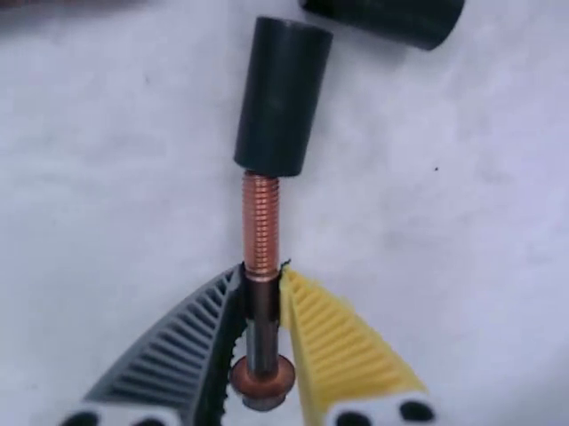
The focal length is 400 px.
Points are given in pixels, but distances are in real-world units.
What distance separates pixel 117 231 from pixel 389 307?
9.9 cm

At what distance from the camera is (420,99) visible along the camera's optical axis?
0.395 ft

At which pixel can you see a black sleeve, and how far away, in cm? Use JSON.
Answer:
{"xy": [280, 97], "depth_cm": 9.0}

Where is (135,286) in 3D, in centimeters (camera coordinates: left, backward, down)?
(4.7, -12.7, 2.3)

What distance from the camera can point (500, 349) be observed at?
0.171 m

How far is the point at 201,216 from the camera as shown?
0.399ft

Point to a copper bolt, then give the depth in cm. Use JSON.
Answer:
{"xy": [261, 231], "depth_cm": 10.6}

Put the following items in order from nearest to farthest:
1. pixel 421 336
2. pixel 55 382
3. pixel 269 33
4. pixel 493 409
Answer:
pixel 269 33
pixel 55 382
pixel 421 336
pixel 493 409

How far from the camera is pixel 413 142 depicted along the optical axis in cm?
12.5

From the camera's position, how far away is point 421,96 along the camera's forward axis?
4.72 inches

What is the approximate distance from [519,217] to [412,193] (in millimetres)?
45

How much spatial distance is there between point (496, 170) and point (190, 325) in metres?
0.110

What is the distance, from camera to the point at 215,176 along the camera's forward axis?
0.117m

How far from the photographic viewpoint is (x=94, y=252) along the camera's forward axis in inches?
4.72

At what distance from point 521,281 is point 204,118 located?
136 mm

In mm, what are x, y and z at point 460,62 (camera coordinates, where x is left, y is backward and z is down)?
(-51, -118, -45)

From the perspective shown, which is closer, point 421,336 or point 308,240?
point 308,240

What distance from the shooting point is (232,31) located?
103mm
